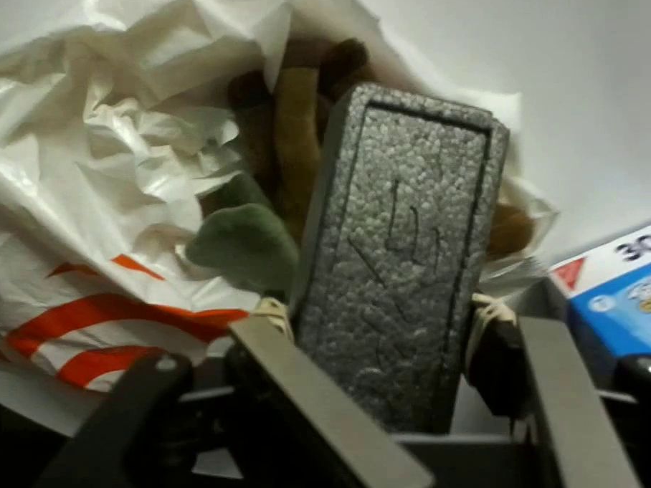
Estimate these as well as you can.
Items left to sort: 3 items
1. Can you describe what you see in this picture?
My gripper is around a dark grey, foam-like block with scratched marks on it, in front of a crumpled white plastic bag with red-orange markings and some brown and green soft-looking items, with part of a blue and white box at the right.
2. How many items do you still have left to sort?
3 items
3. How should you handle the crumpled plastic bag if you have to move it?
Grip a gathered fold of it and lift slowly so that nothing spills out.
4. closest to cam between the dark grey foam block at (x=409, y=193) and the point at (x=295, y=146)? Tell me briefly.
The dark grey foam block sits closer.
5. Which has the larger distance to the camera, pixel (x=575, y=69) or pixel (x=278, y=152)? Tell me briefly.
It's pixel (x=575, y=69).
